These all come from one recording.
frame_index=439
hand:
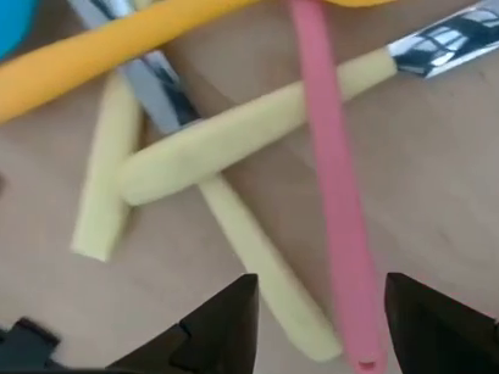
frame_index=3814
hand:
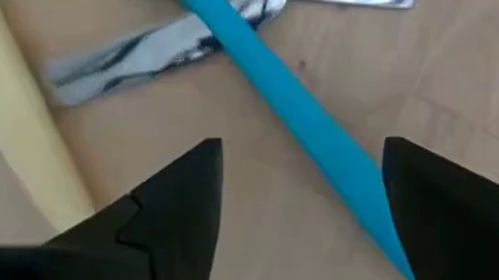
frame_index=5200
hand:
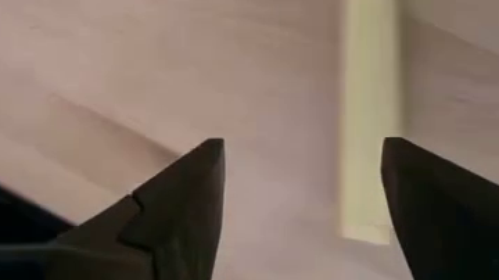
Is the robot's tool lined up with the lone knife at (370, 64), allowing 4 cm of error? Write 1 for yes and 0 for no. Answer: 1
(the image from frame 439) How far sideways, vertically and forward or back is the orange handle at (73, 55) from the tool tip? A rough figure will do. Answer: left: 8 cm / up: 6 cm / forward: 5 cm
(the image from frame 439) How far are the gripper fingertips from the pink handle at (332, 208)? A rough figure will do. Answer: ~4 cm
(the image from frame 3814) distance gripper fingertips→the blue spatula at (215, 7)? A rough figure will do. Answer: ~6 cm
